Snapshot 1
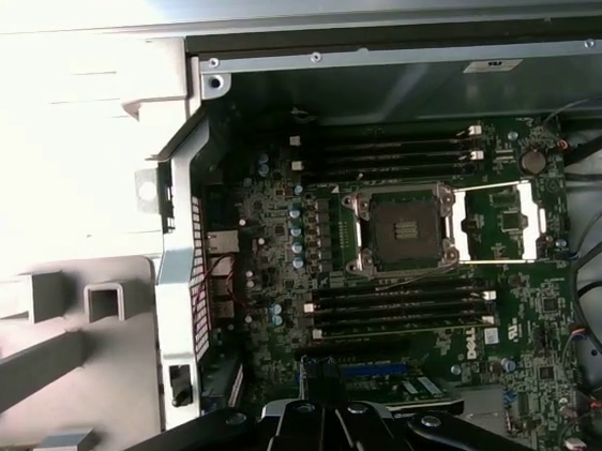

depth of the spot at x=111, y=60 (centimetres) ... 20.9
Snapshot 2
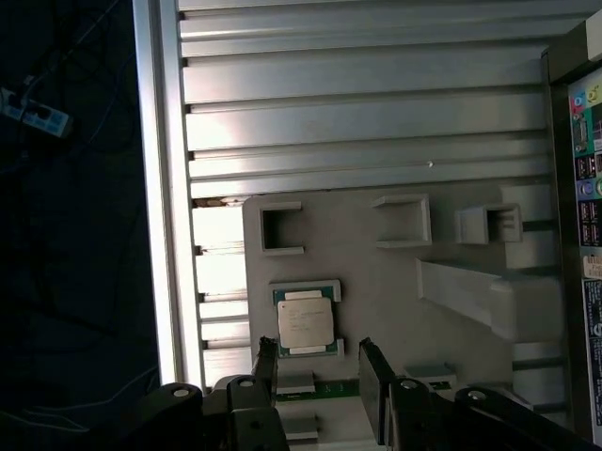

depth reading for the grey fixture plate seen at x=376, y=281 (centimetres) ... 30.8
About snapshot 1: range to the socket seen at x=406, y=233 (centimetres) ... 35.7
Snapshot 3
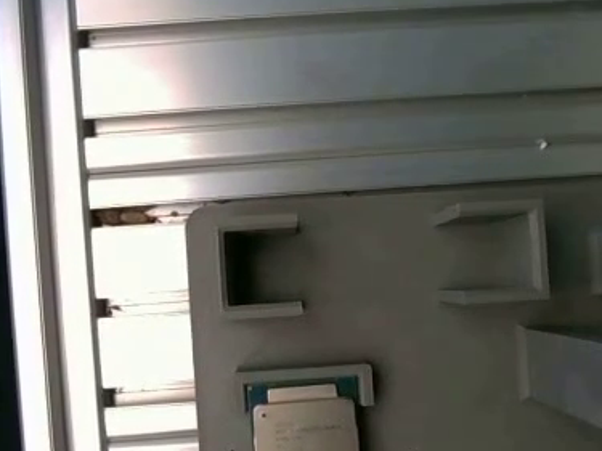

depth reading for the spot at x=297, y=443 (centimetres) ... 25.4
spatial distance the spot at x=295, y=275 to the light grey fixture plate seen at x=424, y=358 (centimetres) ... 6.7
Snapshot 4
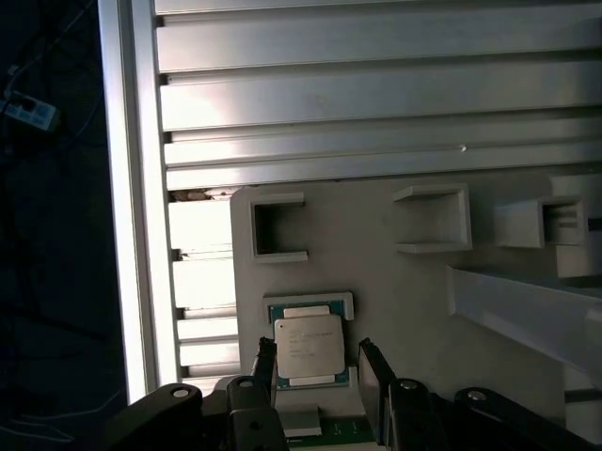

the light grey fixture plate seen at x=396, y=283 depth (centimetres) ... 24.7
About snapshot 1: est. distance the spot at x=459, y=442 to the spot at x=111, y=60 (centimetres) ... 21.6
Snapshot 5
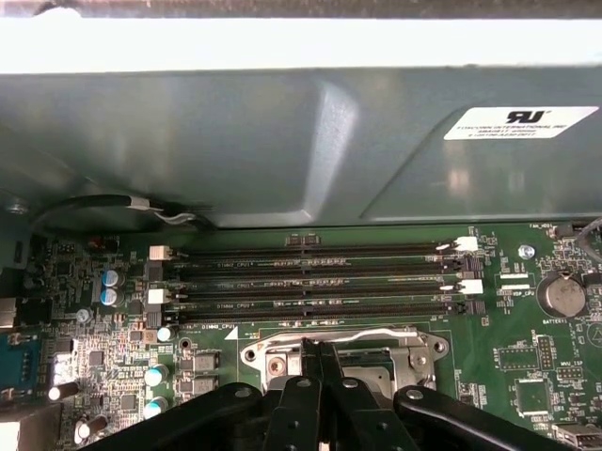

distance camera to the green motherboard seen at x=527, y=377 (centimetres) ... 18.8
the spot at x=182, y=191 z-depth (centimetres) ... 15.0
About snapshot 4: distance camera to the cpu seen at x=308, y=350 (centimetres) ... 23.1
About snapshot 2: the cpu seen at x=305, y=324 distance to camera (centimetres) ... 29.2
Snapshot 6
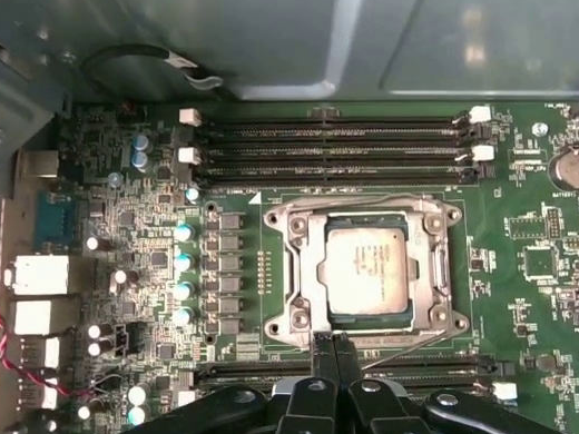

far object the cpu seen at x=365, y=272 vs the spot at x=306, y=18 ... cpu seen at x=365, y=272
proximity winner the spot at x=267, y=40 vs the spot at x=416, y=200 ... spot at x=267, y=40
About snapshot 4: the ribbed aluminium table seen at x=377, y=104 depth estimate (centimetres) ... 25.3
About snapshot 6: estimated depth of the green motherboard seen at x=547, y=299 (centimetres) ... 22.6
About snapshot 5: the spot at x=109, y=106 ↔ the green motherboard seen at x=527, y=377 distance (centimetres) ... 21.6
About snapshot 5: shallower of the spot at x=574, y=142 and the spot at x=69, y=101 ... spot at x=69, y=101
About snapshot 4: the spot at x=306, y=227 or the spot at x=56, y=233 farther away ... spot at x=56, y=233
